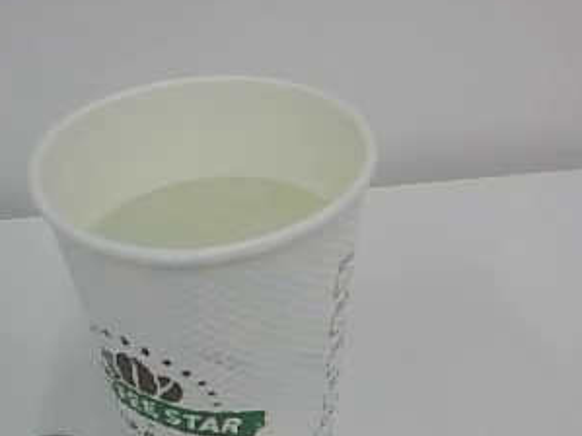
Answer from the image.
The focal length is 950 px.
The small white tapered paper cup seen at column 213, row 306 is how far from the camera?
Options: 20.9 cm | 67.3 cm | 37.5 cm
20.9 cm

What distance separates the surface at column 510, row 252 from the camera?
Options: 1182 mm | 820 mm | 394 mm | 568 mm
394 mm

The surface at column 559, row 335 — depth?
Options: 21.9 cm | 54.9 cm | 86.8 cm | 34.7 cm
34.7 cm

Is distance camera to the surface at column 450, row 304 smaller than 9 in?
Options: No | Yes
No

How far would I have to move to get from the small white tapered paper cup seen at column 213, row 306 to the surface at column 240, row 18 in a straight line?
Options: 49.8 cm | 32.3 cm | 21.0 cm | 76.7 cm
21.0 cm

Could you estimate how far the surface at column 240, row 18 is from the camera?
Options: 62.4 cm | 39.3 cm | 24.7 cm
39.3 cm

